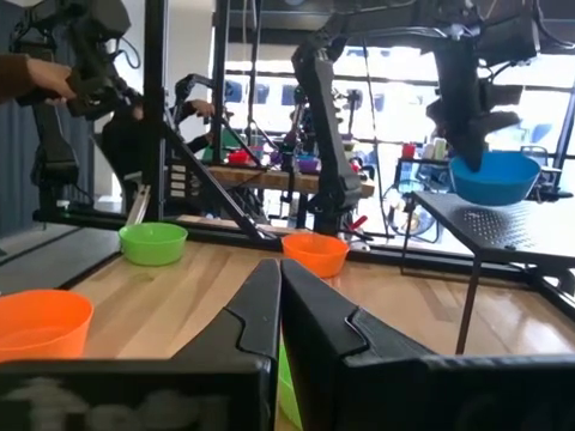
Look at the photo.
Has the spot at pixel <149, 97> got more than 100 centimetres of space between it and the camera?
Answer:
nope
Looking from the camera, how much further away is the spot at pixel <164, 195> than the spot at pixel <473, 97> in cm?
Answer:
19.4
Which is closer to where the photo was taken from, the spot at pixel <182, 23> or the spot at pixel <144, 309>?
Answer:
spot at pixel <144, 309>
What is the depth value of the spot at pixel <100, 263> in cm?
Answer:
62.8
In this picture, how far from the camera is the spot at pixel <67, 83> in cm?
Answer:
55.2
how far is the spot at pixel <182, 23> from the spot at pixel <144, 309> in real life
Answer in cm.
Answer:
360.6
